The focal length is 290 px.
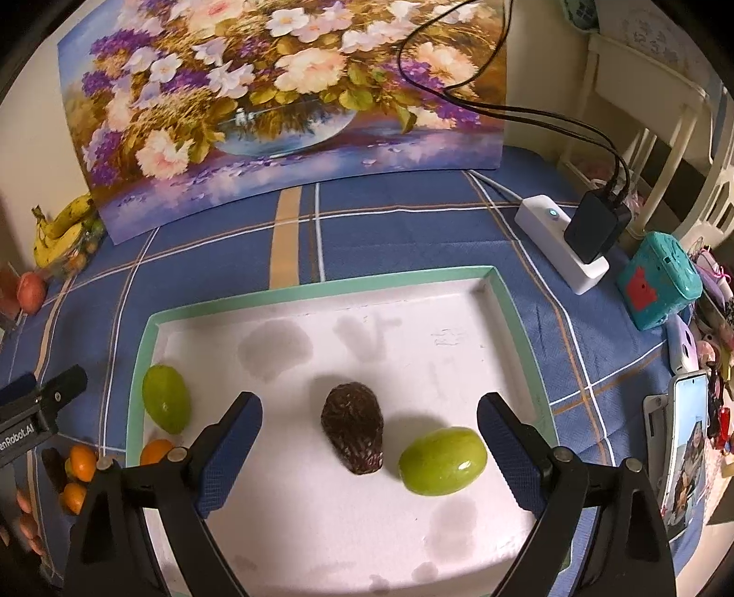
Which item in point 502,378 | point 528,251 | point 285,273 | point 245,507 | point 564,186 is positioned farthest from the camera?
point 564,186

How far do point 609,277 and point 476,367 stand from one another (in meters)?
0.218

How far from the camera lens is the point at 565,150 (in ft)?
1.252

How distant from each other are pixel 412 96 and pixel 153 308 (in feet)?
1.205

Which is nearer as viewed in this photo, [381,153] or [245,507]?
[245,507]

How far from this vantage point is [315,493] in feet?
0.484

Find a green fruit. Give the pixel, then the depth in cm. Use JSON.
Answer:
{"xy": [442, 461], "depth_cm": 12.7}

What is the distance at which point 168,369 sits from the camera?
0.168 metres

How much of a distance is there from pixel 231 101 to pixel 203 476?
34.5cm

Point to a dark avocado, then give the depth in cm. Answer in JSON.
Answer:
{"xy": [353, 432], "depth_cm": 14.6}

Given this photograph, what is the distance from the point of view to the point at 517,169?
13.94 inches

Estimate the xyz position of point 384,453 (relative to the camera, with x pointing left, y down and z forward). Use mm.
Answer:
(-11, 98, 162)

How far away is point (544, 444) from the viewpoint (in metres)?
0.066

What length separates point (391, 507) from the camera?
0.141 meters

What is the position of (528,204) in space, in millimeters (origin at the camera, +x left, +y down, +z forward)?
(-174, -104, 261)

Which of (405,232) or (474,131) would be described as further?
(474,131)

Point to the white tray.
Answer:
[322, 282]

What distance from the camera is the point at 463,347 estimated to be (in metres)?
0.201

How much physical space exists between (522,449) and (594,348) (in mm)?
198

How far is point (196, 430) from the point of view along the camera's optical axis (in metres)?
0.169
